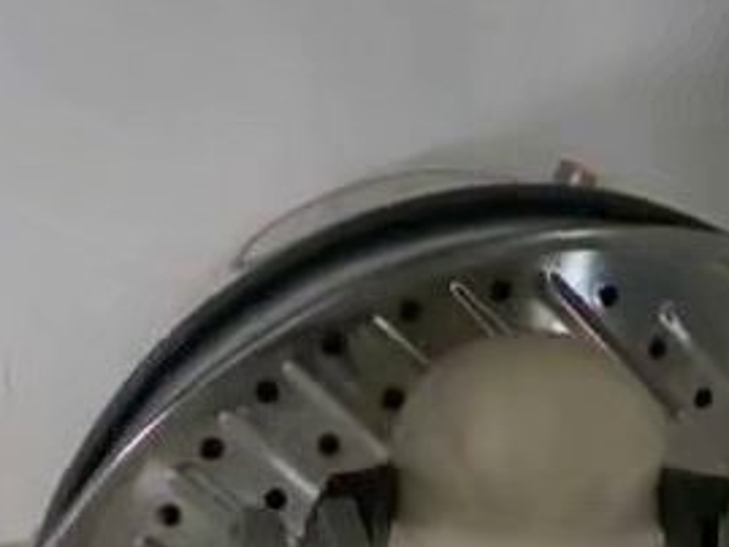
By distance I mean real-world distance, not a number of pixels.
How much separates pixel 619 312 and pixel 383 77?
0.588ft

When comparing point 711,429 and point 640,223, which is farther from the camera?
point 711,429

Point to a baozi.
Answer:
(521,453)

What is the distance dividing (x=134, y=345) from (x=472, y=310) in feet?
0.636

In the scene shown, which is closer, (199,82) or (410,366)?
(410,366)

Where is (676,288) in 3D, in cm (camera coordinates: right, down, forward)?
(9.9, 0.5, 27.0)

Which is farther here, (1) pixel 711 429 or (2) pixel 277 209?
(2) pixel 277 209

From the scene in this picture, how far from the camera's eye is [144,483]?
265 millimetres

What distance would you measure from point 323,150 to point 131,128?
0.081 m

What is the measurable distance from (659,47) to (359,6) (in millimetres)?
146

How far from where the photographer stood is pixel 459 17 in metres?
0.401

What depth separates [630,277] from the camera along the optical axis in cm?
26.8

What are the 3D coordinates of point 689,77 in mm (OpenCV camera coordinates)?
(160, -96, 418)

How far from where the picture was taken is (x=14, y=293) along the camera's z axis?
0.398m

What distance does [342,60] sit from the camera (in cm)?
39.8

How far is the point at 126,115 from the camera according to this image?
1.282 ft

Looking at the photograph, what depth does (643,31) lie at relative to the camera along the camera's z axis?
41.2 cm

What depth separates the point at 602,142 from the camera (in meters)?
0.418
